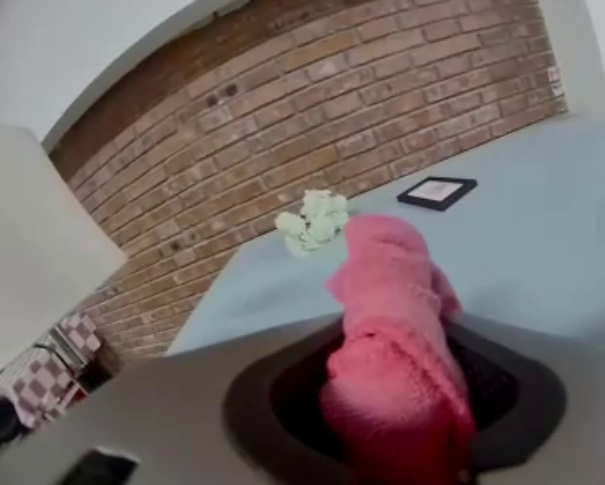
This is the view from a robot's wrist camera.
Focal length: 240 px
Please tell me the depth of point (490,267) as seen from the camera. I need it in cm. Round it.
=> 24 centimetres
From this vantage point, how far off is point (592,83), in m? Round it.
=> 0.29 metres
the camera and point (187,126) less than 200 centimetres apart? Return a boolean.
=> true
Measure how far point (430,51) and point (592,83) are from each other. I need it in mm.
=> 544 millimetres
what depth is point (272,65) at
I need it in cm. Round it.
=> 58 centimetres
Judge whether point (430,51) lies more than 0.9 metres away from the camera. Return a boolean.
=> false
